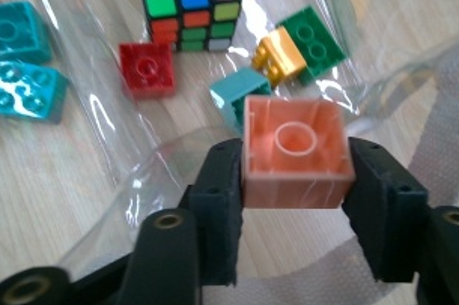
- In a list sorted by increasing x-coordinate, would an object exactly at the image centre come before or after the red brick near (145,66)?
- After.
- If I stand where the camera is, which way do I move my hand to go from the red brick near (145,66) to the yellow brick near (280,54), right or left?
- Right.
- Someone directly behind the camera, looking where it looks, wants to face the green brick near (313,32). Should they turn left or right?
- Right.
